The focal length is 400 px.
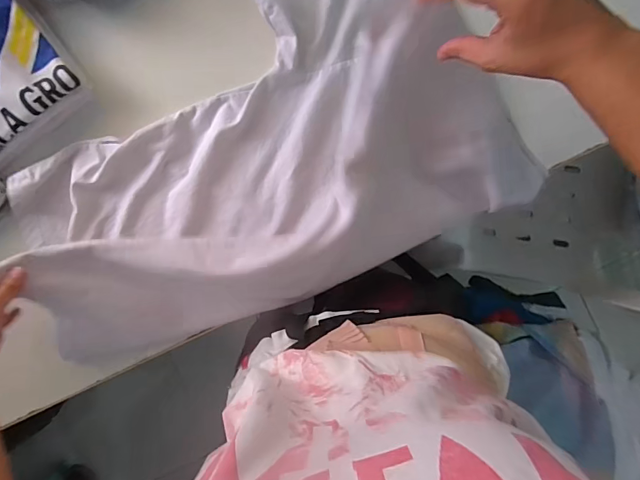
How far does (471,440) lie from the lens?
19.7 cm

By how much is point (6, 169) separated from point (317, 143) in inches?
16.10

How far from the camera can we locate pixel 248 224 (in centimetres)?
50.7

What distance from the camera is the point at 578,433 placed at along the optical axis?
0.711 m

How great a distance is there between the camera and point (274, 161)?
1.689 ft

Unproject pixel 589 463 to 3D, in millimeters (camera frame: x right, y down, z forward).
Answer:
(407, 341, 702)

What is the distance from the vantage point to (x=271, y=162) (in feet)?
1.687

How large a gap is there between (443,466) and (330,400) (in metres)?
0.125

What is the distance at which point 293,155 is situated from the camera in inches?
20.36

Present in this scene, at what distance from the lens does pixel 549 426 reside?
71.8cm

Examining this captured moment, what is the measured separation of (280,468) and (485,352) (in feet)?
1.029

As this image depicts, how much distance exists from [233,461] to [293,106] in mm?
412

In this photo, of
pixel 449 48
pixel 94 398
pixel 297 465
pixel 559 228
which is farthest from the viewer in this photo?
pixel 94 398

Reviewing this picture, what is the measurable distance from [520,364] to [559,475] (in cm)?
63.6

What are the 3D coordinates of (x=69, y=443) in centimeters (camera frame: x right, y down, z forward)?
(-74.4, 59.9, 113.7)

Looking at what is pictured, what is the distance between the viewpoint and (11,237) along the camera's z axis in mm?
495

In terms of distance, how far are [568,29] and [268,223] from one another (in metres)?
0.350

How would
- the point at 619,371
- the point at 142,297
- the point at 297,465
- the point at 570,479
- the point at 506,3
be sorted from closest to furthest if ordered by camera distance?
the point at 570,479 < the point at 297,465 < the point at 506,3 < the point at 142,297 < the point at 619,371

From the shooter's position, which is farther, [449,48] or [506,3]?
[449,48]

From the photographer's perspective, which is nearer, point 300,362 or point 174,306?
point 300,362

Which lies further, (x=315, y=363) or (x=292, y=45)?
(x=292, y=45)

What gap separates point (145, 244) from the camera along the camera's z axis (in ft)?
1.419

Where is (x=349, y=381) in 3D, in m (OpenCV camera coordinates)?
(0.020, 0.105, 0.315)
